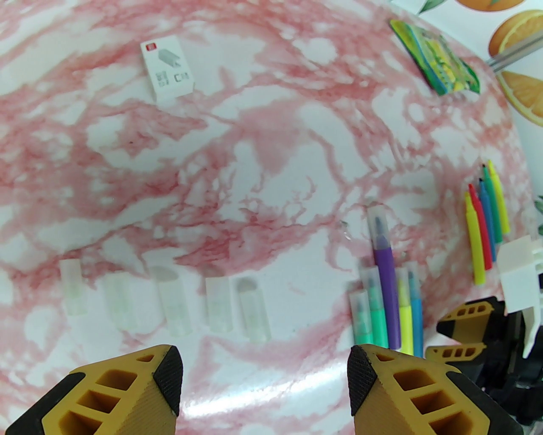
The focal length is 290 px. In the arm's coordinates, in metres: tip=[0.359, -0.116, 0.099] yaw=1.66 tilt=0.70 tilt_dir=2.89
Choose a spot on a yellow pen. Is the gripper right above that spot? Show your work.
Yellow pen: pixel (477, 260)
Where the gripper would land: (208, 313)
Offset right in the picture ≈ 0.313 m
Offset up in the picture ≈ 0.024 m
Picture right, in the arm's axes = (cos(yaw), sin(yaw)) = (cos(1.66), sin(1.66)) = (-0.089, 0.996)
Picture up, in the arm's axes = (-sin(yaw), cos(yaw)) = (-0.996, -0.089)
Move = offset right × picture right + offset up × picture up = 0.313 × (-0.089, 0.996) + 0.024 × (-0.996, -0.089) = (-0.052, 0.310) m
New position = tip + move = (0.359, -0.116) + (-0.052, 0.310) = (0.307, 0.194) m
Length of the move = √((-0.052)² + 0.310²) = 0.314 m
Lined up (within 0.02 m)? 0.314 ≥ 0.02, so no
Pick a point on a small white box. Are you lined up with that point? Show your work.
Small white box: pixel (172, 79)
Where the gripper would land: (208, 313)
Offset right in the picture ≈ -0.036 m
Offset up in the picture ≈ 0.160 m
Picture right, in the arm's axes = (cos(yaw), sin(yaw)) = (cos(1.66), sin(1.66)) = (-0.089, 0.996)
Picture up, in the arm's axes = (-sin(yaw), cos(yaw)) = (-0.996, -0.089)
Move = offset right × picture right + offset up × picture up = -0.036 × (-0.089, 0.996) + 0.160 × (-0.996, -0.089) = (-0.156, -0.050) m
New position = tip + move = (0.359, -0.116) + (-0.156, -0.050) = (0.203, -0.166) m
Length of the move = √((-0.156)² + (-0.050)²) = 0.164 m
Lined up (within 0.02 m)? 0.164 ≥ 0.02, so no
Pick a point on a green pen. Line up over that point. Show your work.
Green pen: pixel (487, 180)
Where the gripper would land: (208, 313)
Offset right in the picture ≈ 0.373 m
Offset up in the picture ≈ 0.135 m
Picture right, in the arm's axes = (cos(yaw), sin(yaw)) = (cos(1.66), sin(1.66)) = (-0.089, 0.996)
Picture up, in the arm's axes = (-sin(yaw), cos(yaw)) = (-0.996, -0.089)
Move = offset right × picture right + offset up × picture up = 0.373 × (-0.089, 0.996) + 0.135 × (-0.996, -0.089) = (-0.168, 0.359) m
New position = tip + move = (0.359, -0.116) + (-0.168, 0.359) = (0.191, 0.243) m
Length of the move = √((-0.168)² + 0.359²) = 0.396 m
Lined up before the move (within 0.02 m)? 0.396 ≥ 0.02, so no
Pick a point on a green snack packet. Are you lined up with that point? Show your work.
Green snack packet: pixel (446, 71)
Where the gripper would land: (208, 313)
Offset right in the picture ≈ 0.294 m
Offset up in the picture ≈ 0.277 m
Picture right, in the arm's axes = (cos(yaw), sin(yaw)) = (cos(1.66), sin(1.66)) = (-0.089, 0.996)
Picture up, in the arm's axes = (-sin(yaw), cos(yaw)) = (-0.996, -0.089)
Move = offset right × picture right + offset up × picture up = 0.294 × (-0.089, 0.996) + 0.277 × (-0.996, -0.089) = (-0.302, 0.268) m
New position = tip + move = (0.359, -0.116) + (-0.302, 0.268) = (0.057, 0.152) m
Length of the move = √((-0.302)² + 0.268²) = 0.404 m
Lined up (within 0.02 m)? 0.404 ≥ 0.02, so no
